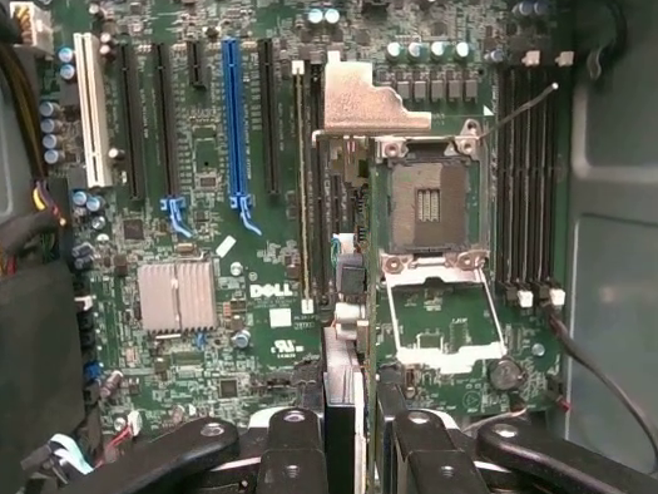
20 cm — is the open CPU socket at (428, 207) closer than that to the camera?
No.
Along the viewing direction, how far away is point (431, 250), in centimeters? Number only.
31.1
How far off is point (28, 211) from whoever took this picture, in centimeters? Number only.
28.0
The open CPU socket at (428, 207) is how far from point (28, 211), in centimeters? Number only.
23.7
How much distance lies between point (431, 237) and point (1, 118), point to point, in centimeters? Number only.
25.4
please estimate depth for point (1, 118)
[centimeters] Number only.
26.0
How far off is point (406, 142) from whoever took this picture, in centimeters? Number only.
29.9
